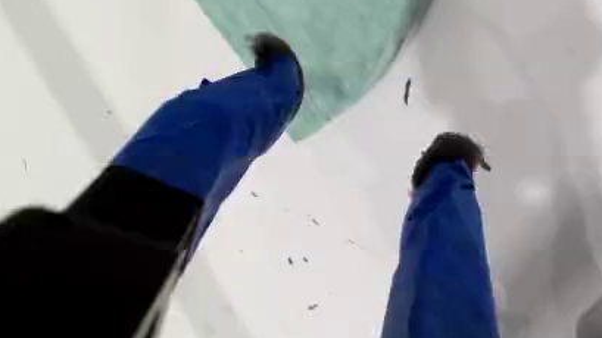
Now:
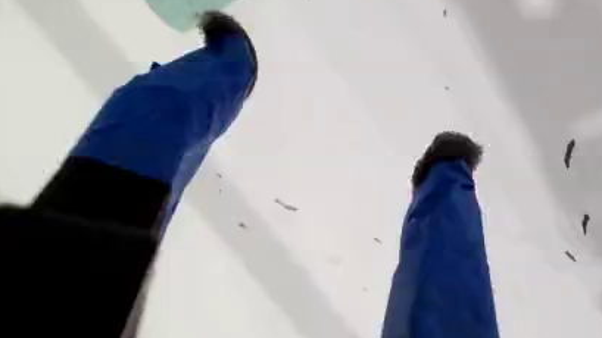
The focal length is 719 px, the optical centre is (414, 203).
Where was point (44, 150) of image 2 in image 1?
out of view
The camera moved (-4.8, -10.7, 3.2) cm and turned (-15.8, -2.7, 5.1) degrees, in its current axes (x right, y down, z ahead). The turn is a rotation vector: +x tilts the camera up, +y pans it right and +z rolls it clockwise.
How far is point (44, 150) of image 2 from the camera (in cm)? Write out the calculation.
Match in image 1: out of view, so can't triangulate
Depth by eye ~ 35.5 cm
